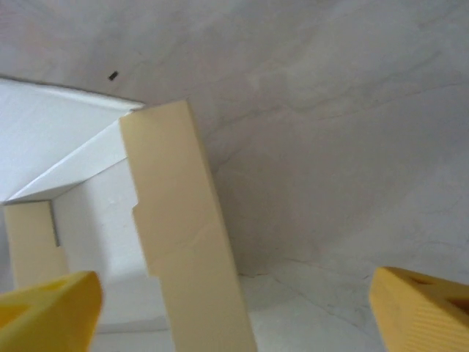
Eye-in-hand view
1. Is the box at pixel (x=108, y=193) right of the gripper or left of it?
left
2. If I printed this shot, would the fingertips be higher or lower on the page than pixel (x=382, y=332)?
higher
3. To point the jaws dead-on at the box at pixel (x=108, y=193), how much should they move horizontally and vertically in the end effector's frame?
left by 5.0 inches, down by 2.8 inches
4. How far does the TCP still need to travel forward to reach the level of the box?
7.2 inches
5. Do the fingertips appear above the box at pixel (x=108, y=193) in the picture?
no
